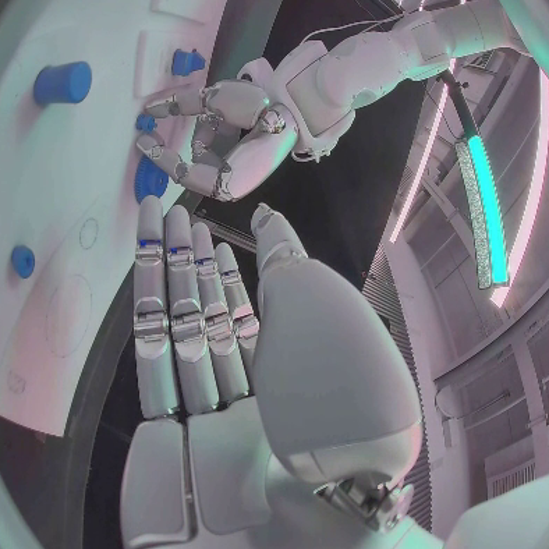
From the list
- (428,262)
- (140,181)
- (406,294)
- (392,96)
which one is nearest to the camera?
(140,181)

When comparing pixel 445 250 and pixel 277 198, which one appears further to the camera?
pixel 445 250

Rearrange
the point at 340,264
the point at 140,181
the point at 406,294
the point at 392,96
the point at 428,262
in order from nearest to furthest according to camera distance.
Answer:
1. the point at 140,181
2. the point at 392,96
3. the point at 340,264
4. the point at 406,294
5. the point at 428,262

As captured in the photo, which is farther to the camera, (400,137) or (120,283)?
(400,137)

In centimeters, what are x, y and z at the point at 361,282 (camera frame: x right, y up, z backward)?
(56.4, -3.9, -113.8)

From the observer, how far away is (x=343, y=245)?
1.022 m

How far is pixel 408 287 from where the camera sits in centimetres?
174.0

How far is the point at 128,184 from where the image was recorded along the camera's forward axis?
0.542 ft

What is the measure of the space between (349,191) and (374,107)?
0.359 meters

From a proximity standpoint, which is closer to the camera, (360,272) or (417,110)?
(417,110)

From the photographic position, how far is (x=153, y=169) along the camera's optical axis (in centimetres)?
18.4

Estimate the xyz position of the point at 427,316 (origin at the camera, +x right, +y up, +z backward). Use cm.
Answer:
(165.1, -36.3, -160.9)

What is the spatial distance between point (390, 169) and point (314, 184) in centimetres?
41.6

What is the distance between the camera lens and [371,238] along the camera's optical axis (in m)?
0.995

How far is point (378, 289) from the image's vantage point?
1.459 meters

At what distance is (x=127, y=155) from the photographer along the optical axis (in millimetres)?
145

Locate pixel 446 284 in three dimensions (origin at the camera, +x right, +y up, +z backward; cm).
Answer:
(206.7, -8.7, -168.5)

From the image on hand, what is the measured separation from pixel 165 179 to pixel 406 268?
8.111 feet

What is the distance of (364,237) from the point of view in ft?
3.254

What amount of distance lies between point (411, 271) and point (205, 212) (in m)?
2.358

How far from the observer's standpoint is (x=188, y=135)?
270mm

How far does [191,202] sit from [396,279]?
1.970 meters

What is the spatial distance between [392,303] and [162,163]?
1.753 metres
